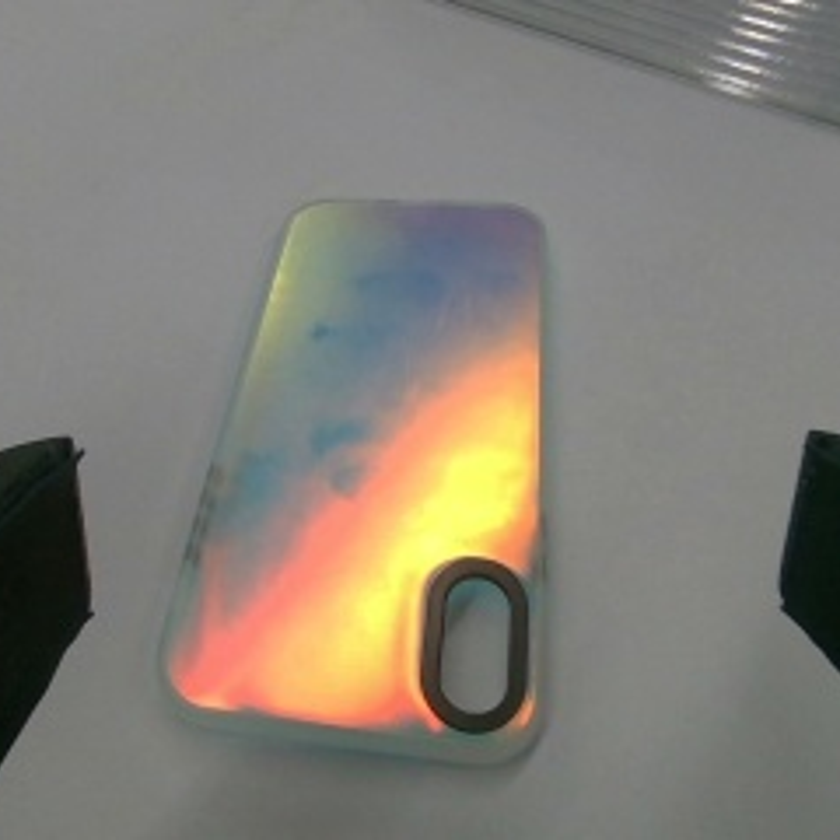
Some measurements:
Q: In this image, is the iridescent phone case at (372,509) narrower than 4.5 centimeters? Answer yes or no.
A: no
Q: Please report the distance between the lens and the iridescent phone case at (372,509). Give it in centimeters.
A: The iridescent phone case at (372,509) lies at roughly 17.1 centimeters from the camera.
